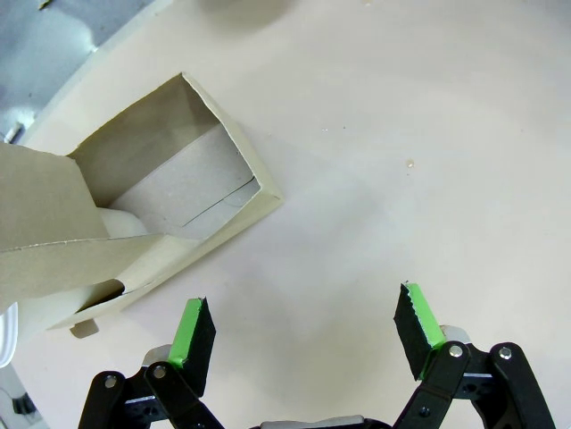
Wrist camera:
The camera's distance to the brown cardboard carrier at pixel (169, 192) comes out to 26.0cm.
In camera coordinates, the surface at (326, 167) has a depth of 24.2cm.
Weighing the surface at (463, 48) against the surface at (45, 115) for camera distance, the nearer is the surface at (463, 48).
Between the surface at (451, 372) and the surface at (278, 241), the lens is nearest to the surface at (451, 372).
